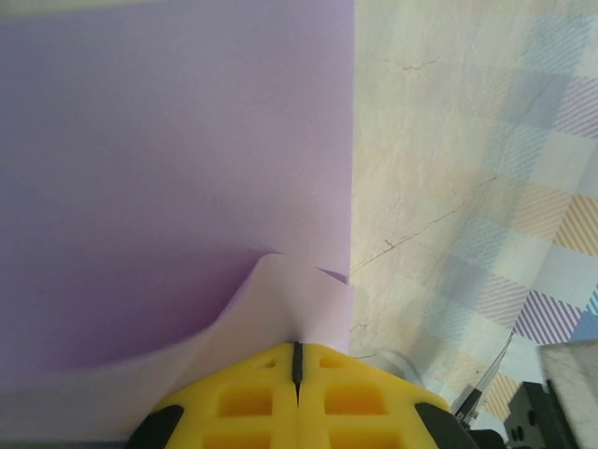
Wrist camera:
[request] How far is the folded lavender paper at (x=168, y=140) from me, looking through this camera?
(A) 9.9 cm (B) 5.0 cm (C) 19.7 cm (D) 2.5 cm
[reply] (B)
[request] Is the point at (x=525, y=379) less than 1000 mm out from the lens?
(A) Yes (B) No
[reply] (A)
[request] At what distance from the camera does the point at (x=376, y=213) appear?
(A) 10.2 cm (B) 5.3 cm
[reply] (A)
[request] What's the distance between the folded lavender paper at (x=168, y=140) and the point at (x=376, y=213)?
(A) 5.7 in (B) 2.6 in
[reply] (B)
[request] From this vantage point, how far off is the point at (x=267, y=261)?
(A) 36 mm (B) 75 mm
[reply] (B)
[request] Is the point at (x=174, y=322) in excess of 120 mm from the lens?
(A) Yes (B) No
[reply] (B)
